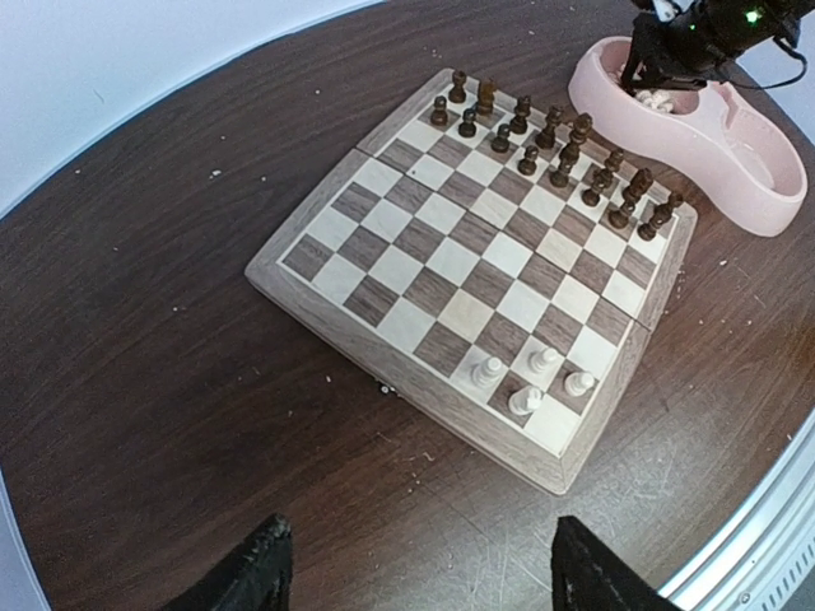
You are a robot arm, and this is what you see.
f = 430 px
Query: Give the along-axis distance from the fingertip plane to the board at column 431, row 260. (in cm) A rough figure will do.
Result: 24 cm.
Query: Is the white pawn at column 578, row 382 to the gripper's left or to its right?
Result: Right.
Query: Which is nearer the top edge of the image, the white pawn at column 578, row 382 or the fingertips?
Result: The white pawn at column 578, row 382.
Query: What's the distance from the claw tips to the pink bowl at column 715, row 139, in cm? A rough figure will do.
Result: 45 cm.
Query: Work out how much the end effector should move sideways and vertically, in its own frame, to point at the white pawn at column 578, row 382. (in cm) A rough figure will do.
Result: 10 cm to the right, 6 cm down.
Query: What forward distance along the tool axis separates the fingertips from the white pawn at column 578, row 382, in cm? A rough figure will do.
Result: 17 cm.
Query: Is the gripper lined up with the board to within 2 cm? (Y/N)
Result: Y.
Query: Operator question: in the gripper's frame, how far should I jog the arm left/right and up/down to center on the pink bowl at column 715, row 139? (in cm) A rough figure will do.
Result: 29 cm to the right, 11 cm up.
